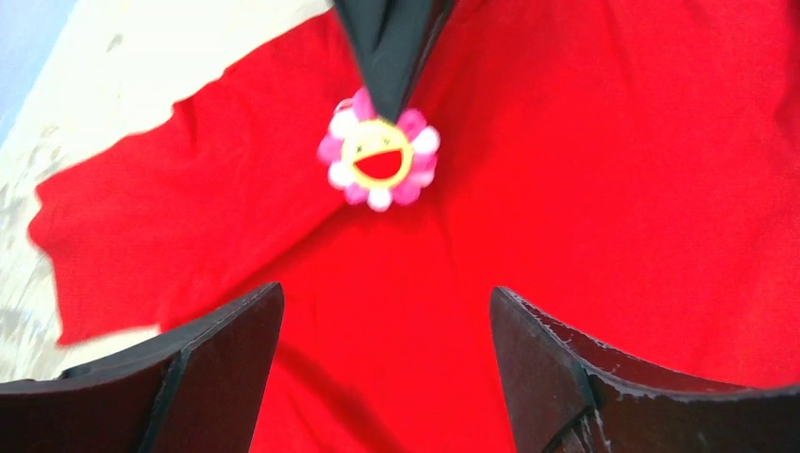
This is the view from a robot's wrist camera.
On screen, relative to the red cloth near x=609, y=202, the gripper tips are lower.
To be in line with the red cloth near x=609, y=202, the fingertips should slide 14.0cm to the right.
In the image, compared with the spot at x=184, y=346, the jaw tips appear higher.
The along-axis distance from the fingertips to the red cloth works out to 10.8cm.
